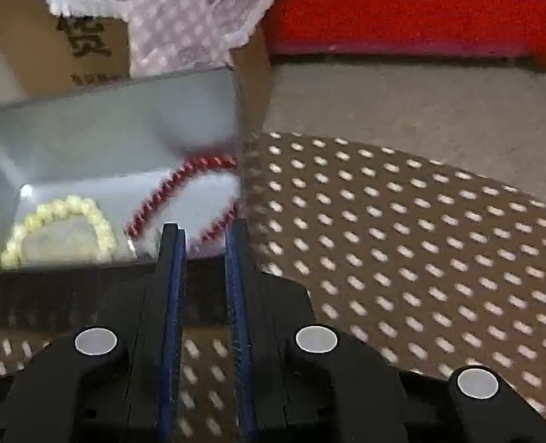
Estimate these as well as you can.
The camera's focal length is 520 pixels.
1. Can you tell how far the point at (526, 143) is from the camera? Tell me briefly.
110 centimeters from the camera.
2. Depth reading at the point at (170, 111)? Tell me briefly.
Roughly 24 centimeters from the viewpoint.
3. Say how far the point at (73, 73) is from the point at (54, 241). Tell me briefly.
~78 centimeters
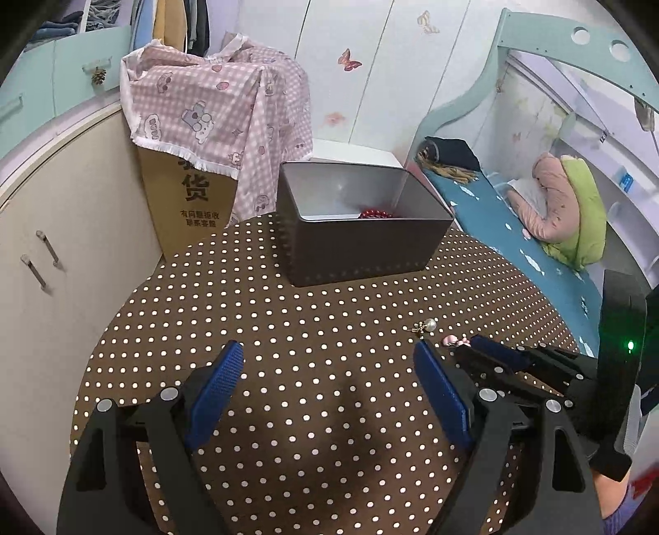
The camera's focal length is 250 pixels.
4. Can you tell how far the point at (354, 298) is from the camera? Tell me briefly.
22 centimeters from the camera.
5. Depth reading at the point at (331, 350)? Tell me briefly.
Roughly 18 centimeters from the viewpoint.
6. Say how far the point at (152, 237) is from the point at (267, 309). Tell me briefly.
~95 centimeters
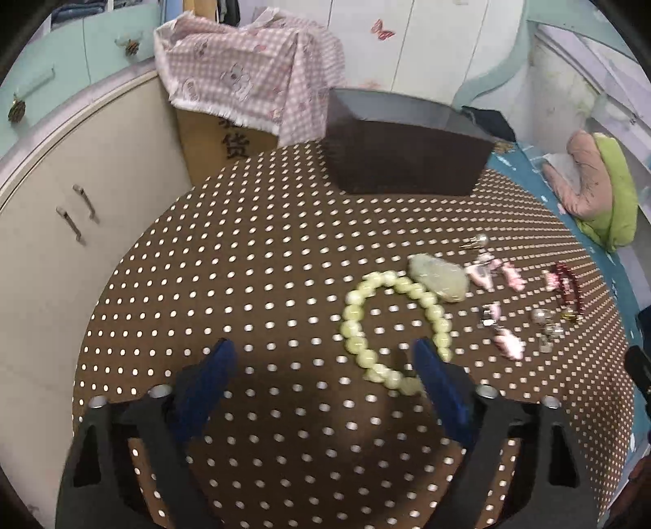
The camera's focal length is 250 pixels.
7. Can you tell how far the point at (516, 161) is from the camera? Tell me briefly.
103 centimeters from the camera.
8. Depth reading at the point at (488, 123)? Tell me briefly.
Roughly 96 centimeters from the viewpoint.
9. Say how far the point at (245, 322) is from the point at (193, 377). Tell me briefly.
~6 centimeters
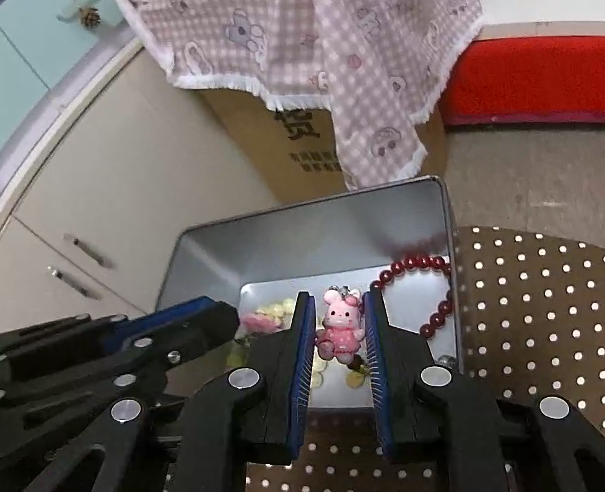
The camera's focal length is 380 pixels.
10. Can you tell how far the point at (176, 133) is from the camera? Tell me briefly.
84 centimeters from the camera.
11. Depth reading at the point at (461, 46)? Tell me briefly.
Roughly 84 centimeters from the viewpoint.
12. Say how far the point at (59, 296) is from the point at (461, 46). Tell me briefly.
~110 centimeters
